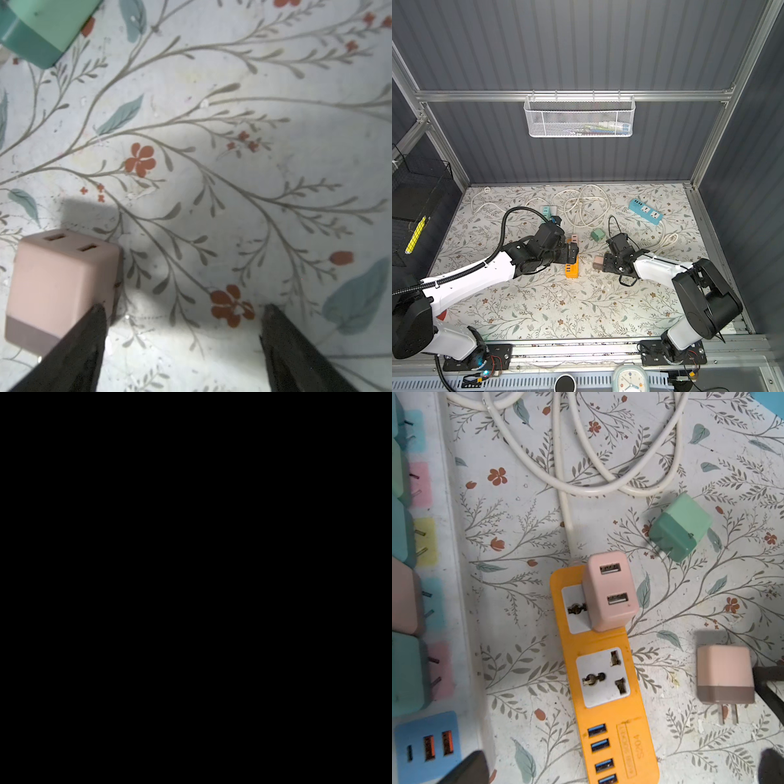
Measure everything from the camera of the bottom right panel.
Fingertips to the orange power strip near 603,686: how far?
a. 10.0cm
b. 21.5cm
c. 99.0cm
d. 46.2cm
a. 10.0cm
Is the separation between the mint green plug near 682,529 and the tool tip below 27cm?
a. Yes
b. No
a. Yes
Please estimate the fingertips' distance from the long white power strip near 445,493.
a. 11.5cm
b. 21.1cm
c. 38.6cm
b. 21.1cm
